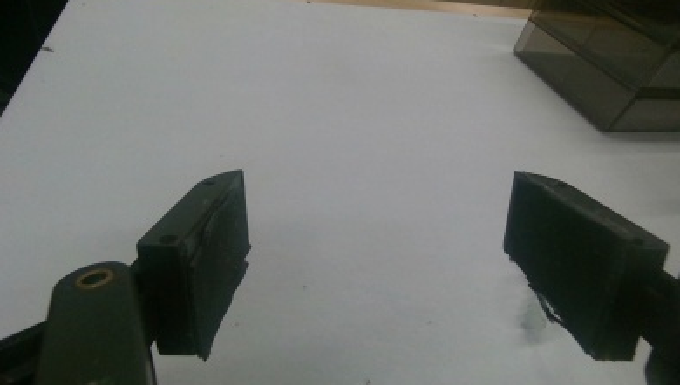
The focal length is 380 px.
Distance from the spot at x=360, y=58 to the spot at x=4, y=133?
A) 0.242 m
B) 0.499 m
A)

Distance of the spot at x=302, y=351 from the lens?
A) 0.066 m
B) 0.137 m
B)

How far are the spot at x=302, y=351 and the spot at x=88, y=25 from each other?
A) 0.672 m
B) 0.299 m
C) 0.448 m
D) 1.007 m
B)

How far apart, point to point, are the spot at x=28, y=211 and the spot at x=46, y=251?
0.025 m

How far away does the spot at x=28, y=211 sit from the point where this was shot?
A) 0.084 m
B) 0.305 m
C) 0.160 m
C)

